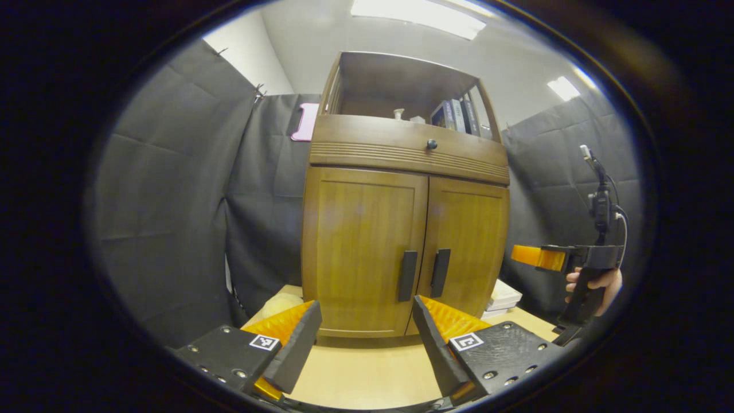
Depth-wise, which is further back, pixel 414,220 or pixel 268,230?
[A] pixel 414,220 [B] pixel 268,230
[B]
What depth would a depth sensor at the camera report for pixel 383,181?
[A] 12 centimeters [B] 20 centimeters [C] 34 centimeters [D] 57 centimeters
[C]
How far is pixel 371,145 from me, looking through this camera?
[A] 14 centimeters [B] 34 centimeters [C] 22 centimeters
[B]
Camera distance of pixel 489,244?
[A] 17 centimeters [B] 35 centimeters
[B]
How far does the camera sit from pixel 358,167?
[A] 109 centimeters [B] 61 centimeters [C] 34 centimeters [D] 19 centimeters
[C]
